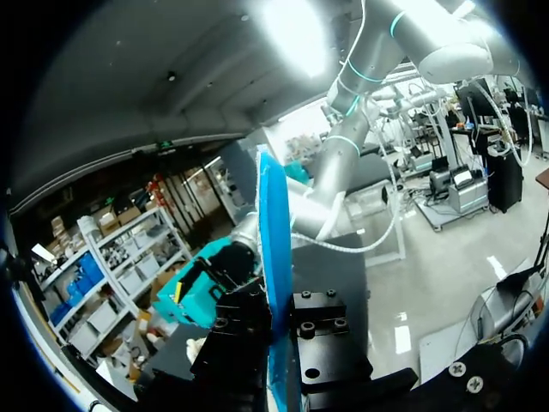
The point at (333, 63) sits 108.6 in from the camera.
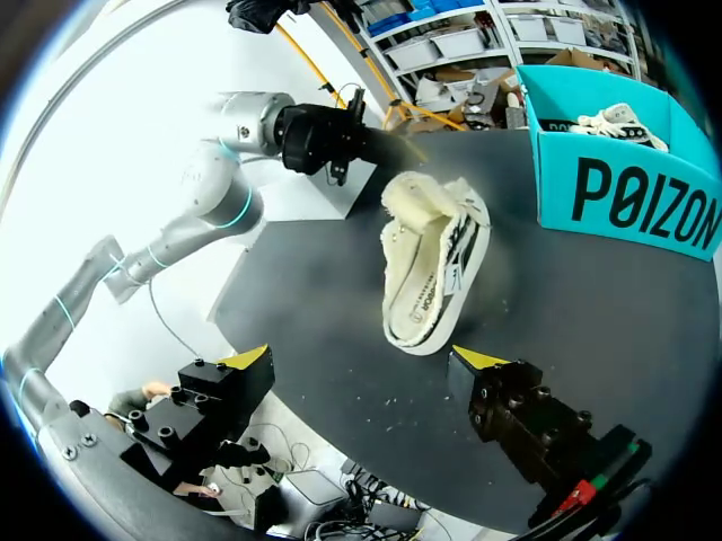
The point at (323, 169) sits 17.9 in from the camera.
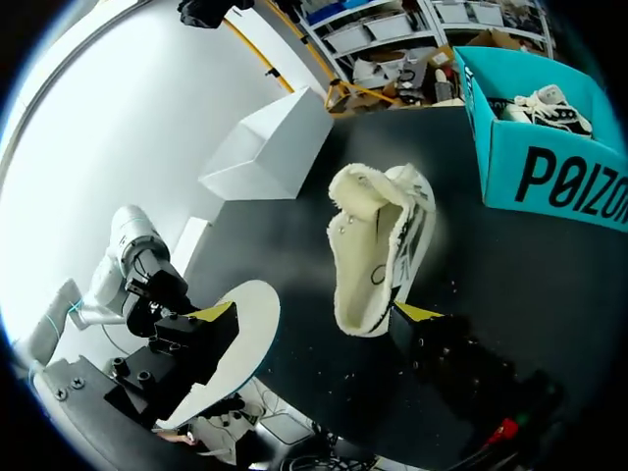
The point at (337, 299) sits 9.8 in from the camera.
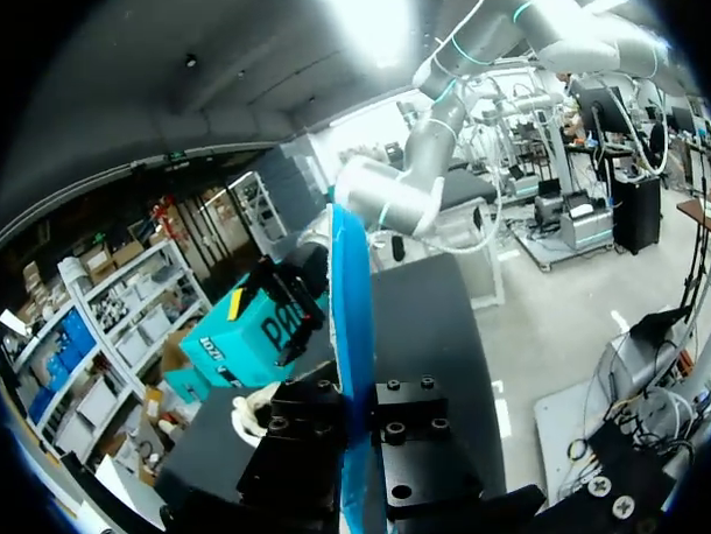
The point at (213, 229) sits 119.8 in from the camera.
